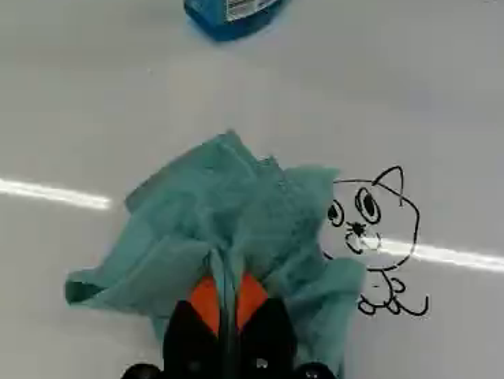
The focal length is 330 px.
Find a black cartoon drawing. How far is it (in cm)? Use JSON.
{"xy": [372, 225], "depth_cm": 24.4}
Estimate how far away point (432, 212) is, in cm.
24.7
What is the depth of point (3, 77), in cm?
29.5
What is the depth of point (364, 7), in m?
0.327
